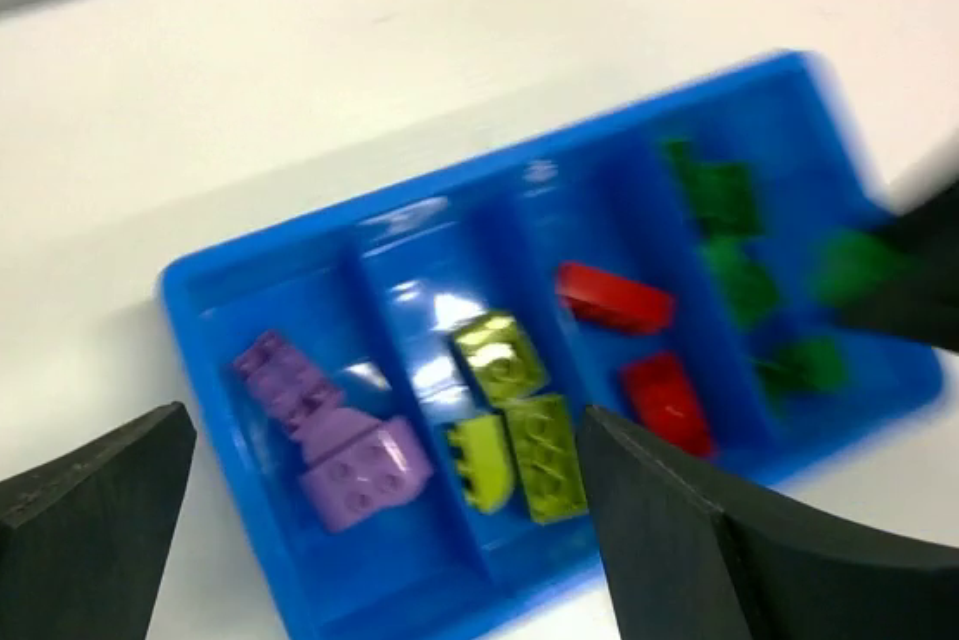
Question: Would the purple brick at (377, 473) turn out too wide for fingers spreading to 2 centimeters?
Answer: Yes

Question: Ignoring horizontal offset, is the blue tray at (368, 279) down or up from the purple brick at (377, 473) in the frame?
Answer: Up

